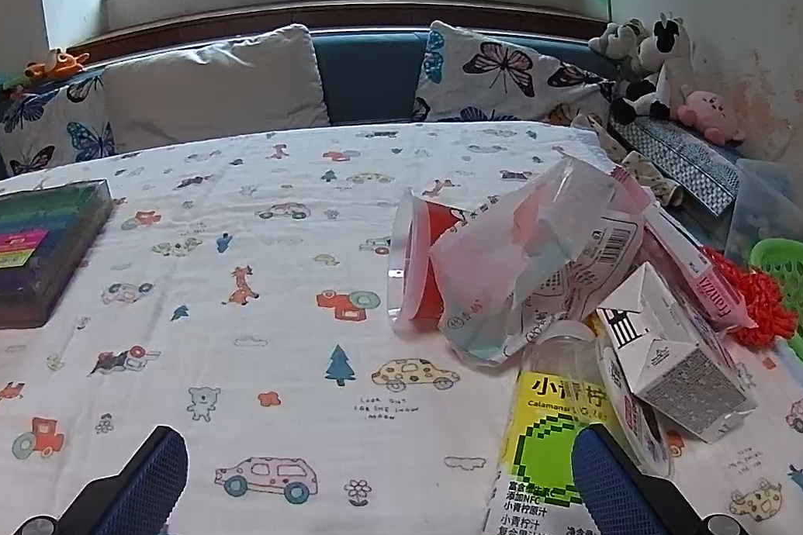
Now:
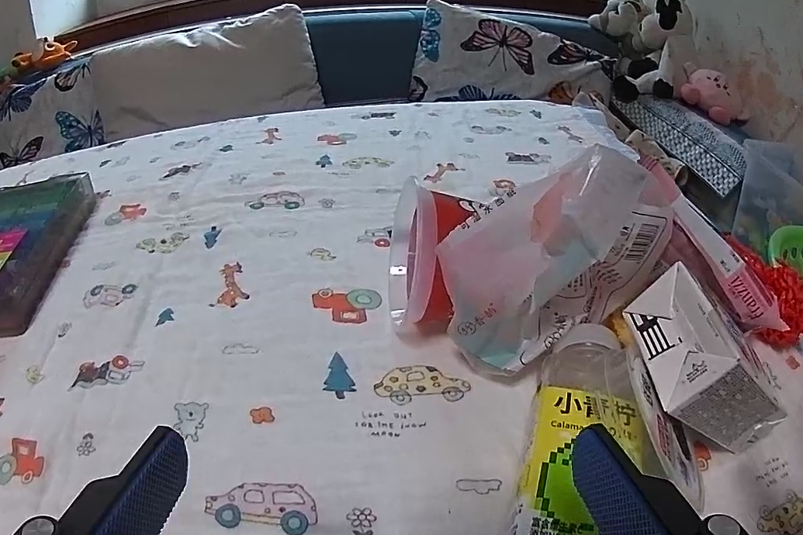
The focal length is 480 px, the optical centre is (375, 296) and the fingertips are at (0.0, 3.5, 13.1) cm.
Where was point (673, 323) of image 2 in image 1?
[640, 316]
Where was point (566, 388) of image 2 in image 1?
[543, 374]
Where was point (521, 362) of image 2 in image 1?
[505, 354]
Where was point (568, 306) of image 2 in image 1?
[547, 304]
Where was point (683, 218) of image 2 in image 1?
[654, 224]
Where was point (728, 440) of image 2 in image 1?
[699, 428]
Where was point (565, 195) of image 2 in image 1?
[541, 202]
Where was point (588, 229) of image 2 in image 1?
[562, 232]
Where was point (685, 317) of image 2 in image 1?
[651, 310]
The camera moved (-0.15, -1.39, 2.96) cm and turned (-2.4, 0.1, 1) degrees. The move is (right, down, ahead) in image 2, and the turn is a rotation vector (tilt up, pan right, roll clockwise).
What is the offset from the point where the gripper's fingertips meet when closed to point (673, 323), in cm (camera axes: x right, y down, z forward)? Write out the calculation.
Same point in image 1: (640, 316)
Lens distortion: too large to triangulate
Depth ≈ 18.7 cm
Right of the camera ≈ 13.5 cm
Down from the camera ≈ 1.2 cm
Offset = (right, down, depth) − fingertips = (13.5, 1.2, 18.7) − (0.0, 3.5, 13.1) = (13.5, -2.3, 5.6) cm
Between the fingers? no
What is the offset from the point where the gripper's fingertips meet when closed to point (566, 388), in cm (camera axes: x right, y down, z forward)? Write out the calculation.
Same point in image 1: (543, 374)
Lens distortion: too large to triangulate
Depth ≈ 20.4 cm
Right of the camera ≈ 8.8 cm
Down from the camera ≈ 4.2 cm
Offset = (right, down, depth) − fingertips = (8.8, 4.2, 20.4) − (0.0, 3.5, 13.1) = (8.8, 0.7, 7.3) cm
Between the fingers? no
